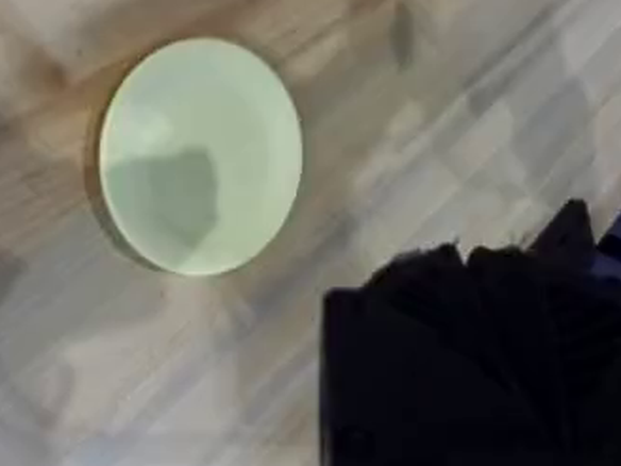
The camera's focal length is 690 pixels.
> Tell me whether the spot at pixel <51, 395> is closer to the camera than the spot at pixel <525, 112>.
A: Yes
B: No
A
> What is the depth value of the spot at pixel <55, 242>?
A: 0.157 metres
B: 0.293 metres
B
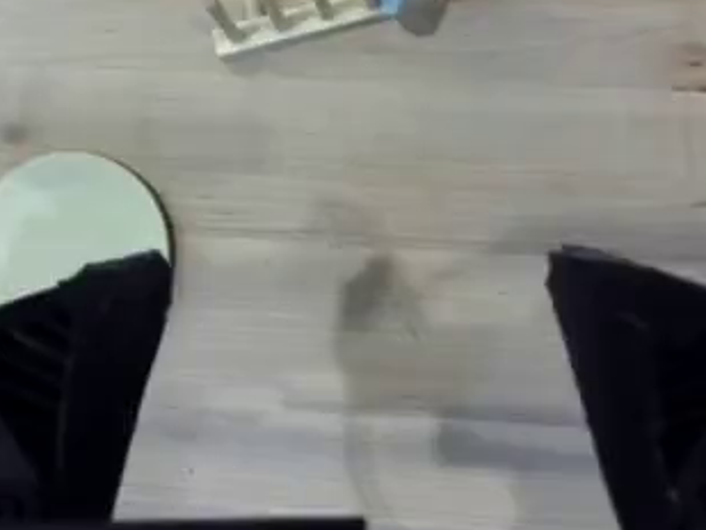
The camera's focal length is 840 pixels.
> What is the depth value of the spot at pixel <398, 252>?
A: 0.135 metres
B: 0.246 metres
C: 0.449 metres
C
